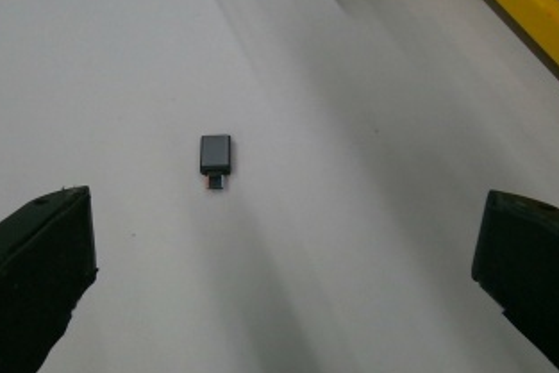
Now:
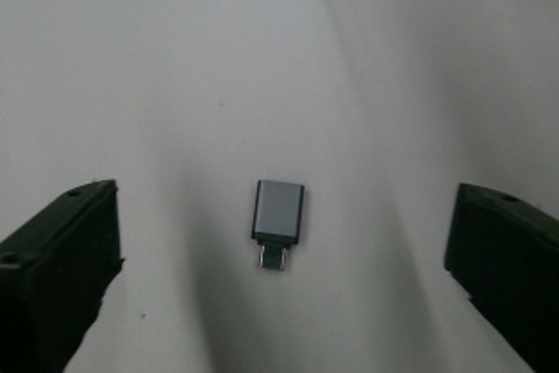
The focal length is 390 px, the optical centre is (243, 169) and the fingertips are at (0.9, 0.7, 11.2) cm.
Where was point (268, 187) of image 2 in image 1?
[208, 139]
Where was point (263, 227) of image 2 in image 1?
[206, 163]
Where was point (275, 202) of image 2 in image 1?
[213, 147]
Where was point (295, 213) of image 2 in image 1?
[226, 151]
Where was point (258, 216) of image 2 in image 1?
[202, 158]
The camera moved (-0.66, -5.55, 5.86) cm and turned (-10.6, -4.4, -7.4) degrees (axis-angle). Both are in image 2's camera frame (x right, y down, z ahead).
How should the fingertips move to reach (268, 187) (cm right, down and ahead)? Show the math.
Same point in image 1: (208, 139)
Lens distortion: small
Corrected for the turn = (208, 139) rotated by (10.6, 4.4, 7.4) degrees = (246, 62)
Shift in y = 62 - 187 = -125 px
Pixels from centre = 62 - 169 = -107 px
Depth = (focal length × move down - pixels from centre × move ahead) / shift = (390 × (-5.55) - (-107) × 5.86) / (-125) = (-2164.5 - (-627.02)) / (-125) = -1537.48 / (-125) = 12.3 cm
Right of the camera = (x - centre x) × depth / focal length = (268 - 243) × 12.3 / 390 = 0.8 cm
Down from the camera = (y - centre y) × depth / focal length = (187 - 169) × 12.3 / 390 = 0.6 cm
Offset = (right, down, depth) - fingertips = (0.8, 0.6, 12.3) - (0.9, 0.7, 11.2) = (-0.1, -0.1, 1.1) cm
Would the fingertips close on that exact spot? maybe
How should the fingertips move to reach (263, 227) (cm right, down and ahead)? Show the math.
Same point in image 1: (206, 163)
Lens distortion: small
Corrected for the turn = (206, 163) rotated by (10.6, 4.4, 7.4) degrees = (241, 87)
Shift in y = 87 - 227 = -140 px
Pixels from centre = 87 - 169 = -82 px
Depth = (focal length × move down - pixels from centre × move ahead) / shift = (390 × (-5.55) - (-82) × 5.86) / (-140) = (-2164.5 - (-480.52)) / (-140) = -1683.98 / (-140) = 12.0 cm
Right of the camera = (x - centre x) × depth / focal length = (263 - 243) × 12.0 / 390 = 0.6 cm
Down from the camera = (y - centre y) × depth / focal length = (227 - 169) × 12.0 / 390 = 1.8 cm
Offset = (right, down, depth) - fingertips = (0.6, 1.8, 12.0) - (0.9, 0.7, 11.2) = (-0.3, 1.1, 0.8) cm
Would the fingertips close on that exact spot? maybe
